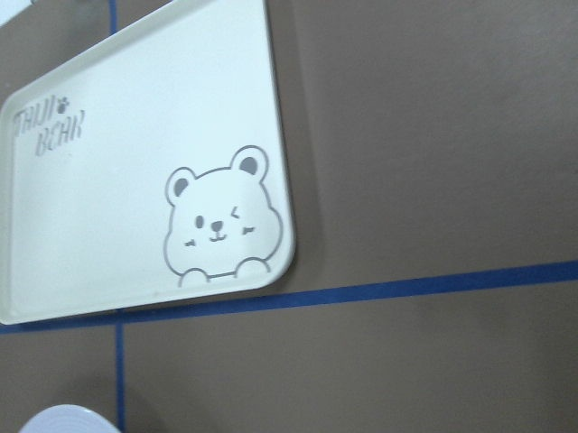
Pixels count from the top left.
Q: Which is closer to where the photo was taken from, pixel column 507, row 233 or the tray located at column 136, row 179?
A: pixel column 507, row 233
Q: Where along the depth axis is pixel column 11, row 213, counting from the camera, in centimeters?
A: 48.6 cm
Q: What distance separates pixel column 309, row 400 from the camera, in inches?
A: 10.9 in
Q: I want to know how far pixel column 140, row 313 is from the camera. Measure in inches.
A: 14.4 in
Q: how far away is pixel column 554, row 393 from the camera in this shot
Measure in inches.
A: 8.0 in
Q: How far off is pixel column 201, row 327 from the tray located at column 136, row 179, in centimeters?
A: 15.2 cm
